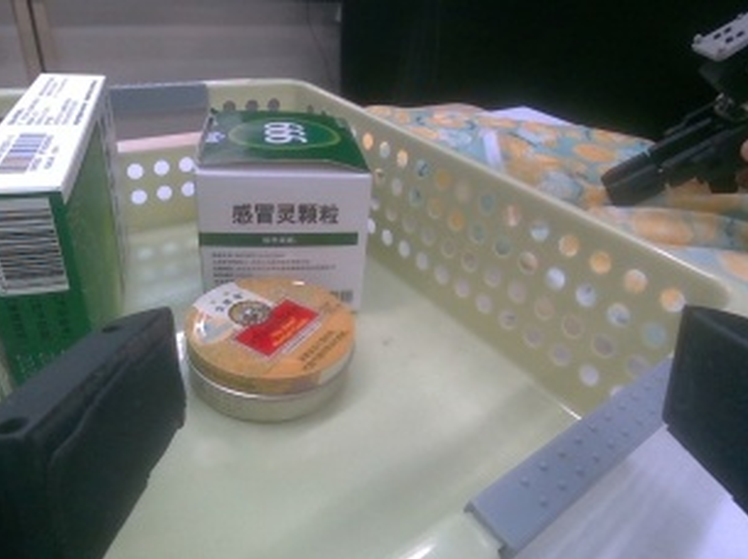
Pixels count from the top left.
the green-and-white box located at (280, 182) depth (from camera): 23 cm
the green-and-white box located at (280, 182) width estimate: 8 cm
camera-to-round tin distance: 22 cm
